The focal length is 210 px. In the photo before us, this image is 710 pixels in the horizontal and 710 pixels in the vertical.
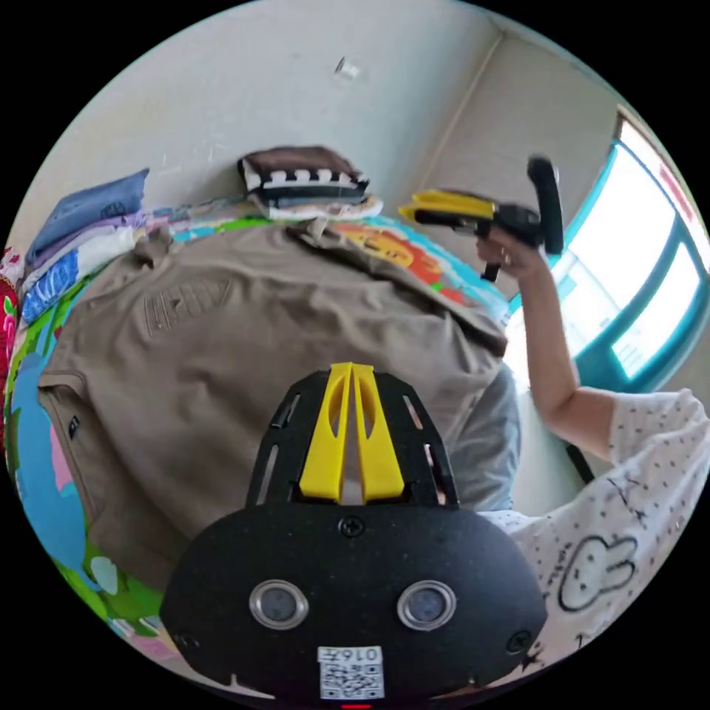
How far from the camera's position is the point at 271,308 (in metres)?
0.315

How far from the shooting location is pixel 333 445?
0.074 metres

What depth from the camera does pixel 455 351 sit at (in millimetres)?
376

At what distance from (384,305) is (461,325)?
7.53 inches

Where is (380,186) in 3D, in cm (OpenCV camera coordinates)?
(15.8, -127.6, 119.7)

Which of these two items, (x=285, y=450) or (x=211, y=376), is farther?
(x=211, y=376)

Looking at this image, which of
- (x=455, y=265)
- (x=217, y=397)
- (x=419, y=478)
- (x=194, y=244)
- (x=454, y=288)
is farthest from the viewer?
(x=455, y=265)

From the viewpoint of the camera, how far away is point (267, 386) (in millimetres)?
236

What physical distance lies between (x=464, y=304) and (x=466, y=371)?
0.859 ft

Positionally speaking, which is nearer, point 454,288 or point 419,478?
point 419,478

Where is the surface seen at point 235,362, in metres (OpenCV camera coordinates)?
(-0.158, 0.002, 0.240)

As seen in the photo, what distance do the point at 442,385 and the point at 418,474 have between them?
0.911 feet

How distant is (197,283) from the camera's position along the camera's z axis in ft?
1.001

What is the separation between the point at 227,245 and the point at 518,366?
2462 millimetres

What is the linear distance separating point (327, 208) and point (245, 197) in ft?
1.417

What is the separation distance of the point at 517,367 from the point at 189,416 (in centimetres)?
247.1

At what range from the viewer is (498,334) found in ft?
1.402

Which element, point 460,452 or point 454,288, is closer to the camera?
point 460,452

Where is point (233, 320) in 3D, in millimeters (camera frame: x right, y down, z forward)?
(-190, -62, 279)

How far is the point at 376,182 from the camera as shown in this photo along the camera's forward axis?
45.06 inches

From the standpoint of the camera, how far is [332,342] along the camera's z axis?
0.306 meters

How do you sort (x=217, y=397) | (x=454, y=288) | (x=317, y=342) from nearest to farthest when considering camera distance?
(x=217, y=397), (x=317, y=342), (x=454, y=288)

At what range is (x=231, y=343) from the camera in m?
0.255
